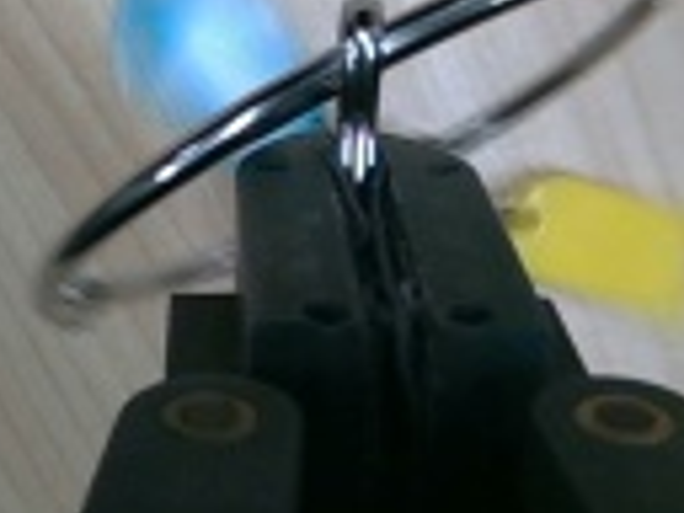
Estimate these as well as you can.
Input: Looking at this photo, what's the depth of the yellow tag @ (611, 243)?
Output: Roughly 0.235 m from the viewpoint.
Input: Looking at this photo, what's the depth of point (333, 344)?
Output: Roughly 0.080 m from the viewpoint.
Input: Looking at this photo, what's the depth of the blue tag @ (200, 34)?
Output: Roughly 0.213 m from the viewpoint.
